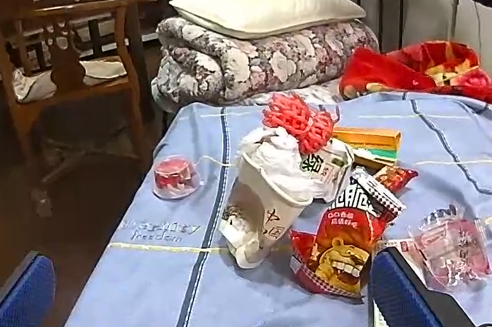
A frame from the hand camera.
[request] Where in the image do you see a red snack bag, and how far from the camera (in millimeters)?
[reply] (333,258), 288mm
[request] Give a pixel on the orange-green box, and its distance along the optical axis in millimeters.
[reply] (371,144), 459mm
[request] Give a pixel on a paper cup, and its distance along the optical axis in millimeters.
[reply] (267,208), 296mm
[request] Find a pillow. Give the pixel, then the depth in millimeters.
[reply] (265,11), 1244mm
